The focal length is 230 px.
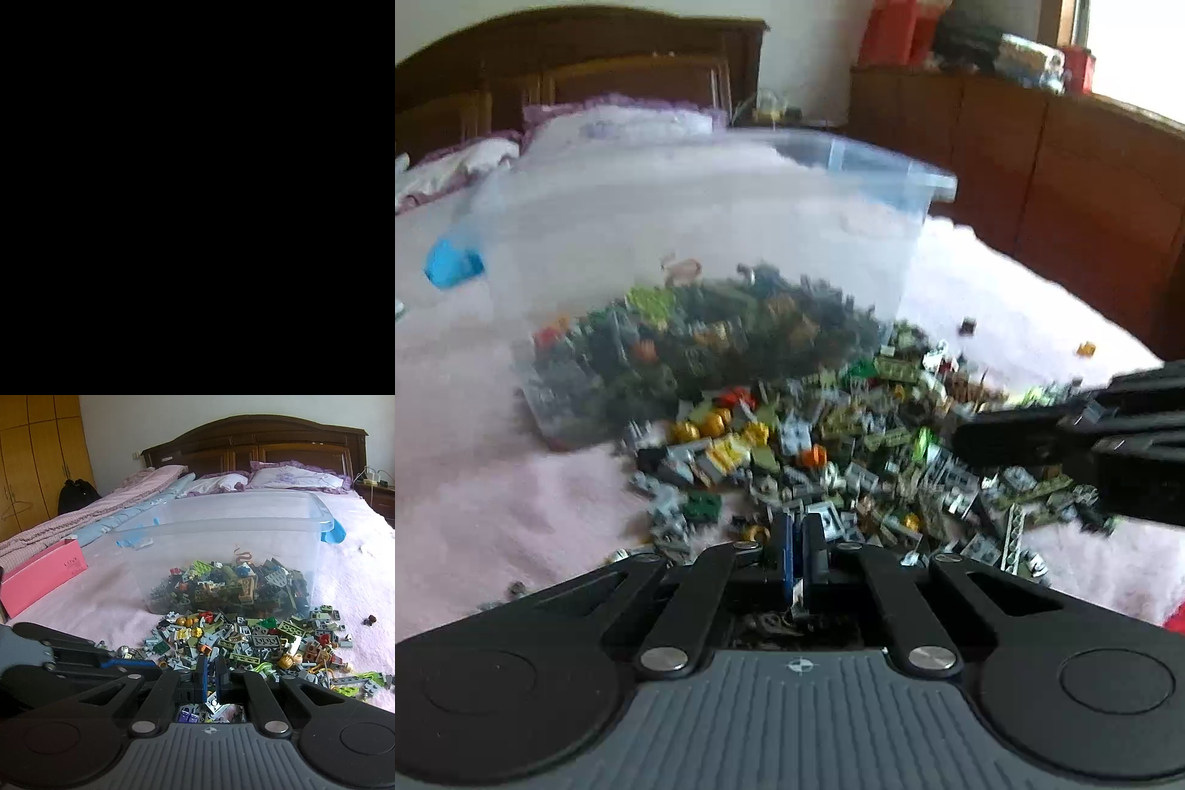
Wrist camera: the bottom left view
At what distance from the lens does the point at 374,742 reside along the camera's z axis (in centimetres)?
3.5

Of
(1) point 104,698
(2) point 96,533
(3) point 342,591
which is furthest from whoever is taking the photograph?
(2) point 96,533

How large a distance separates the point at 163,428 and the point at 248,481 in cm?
112.0

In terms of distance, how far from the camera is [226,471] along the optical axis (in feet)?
5.636

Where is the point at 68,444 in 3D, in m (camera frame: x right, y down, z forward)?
(-1.603, -1.831, 1.991)

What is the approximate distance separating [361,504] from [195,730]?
1182 mm

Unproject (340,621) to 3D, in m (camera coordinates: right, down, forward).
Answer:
(0.185, 0.035, 0.251)

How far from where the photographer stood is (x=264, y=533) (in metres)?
0.214

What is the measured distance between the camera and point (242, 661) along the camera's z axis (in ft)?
0.724

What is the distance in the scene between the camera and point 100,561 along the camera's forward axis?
63.7cm

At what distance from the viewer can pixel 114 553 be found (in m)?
0.663

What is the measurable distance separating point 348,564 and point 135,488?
144.6cm

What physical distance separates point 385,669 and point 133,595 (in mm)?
405

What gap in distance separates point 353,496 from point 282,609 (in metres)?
1.257

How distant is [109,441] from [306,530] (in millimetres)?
2828

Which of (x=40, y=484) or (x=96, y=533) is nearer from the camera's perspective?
(x=96, y=533)

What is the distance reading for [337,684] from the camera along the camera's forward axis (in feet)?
0.580

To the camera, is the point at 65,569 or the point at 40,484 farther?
the point at 40,484

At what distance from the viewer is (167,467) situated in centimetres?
169.7

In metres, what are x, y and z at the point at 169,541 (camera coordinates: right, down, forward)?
(-0.032, -0.059, 0.259)

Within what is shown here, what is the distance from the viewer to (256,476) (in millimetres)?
1503

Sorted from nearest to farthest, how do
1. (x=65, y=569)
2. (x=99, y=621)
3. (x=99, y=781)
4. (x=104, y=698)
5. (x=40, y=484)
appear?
(x=99, y=781) → (x=104, y=698) → (x=99, y=621) → (x=65, y=569) → (x=40, y=484)

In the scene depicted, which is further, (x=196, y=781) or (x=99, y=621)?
(x=99, y=621)
